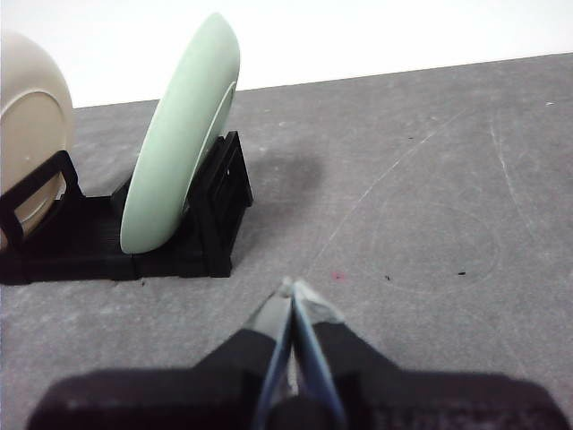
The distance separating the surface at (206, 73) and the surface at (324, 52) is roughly 51 centimetres.
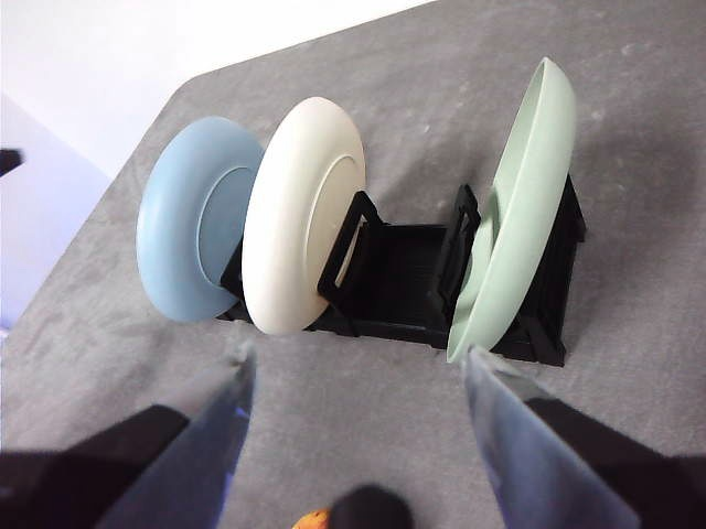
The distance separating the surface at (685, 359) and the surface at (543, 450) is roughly 28 centimetres.
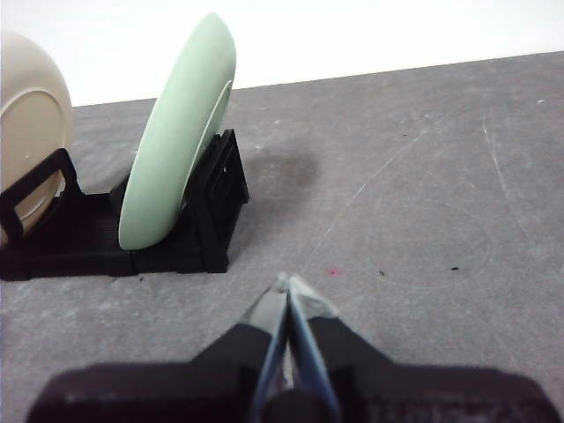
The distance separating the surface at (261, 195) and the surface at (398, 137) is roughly 19 centimetres.
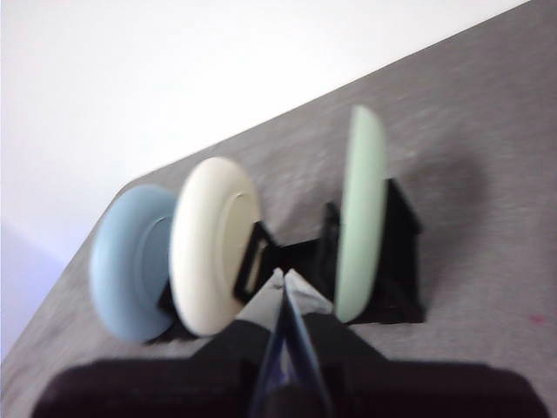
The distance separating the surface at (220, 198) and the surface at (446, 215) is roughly 24 centimetres.
